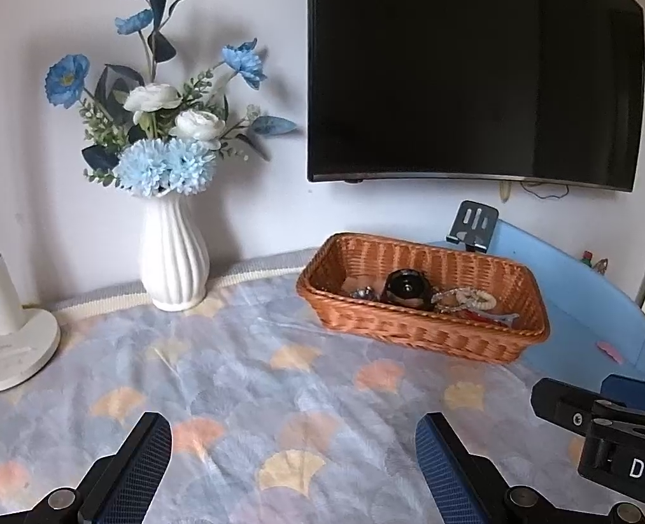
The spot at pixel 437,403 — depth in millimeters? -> 360 millimetres
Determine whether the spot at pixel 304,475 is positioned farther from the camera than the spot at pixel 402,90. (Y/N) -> N
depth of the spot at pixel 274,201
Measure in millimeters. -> 590 millimetres
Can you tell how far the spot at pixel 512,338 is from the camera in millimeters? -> 363 millimetres
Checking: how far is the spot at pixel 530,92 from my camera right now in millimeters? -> 568 millimetres
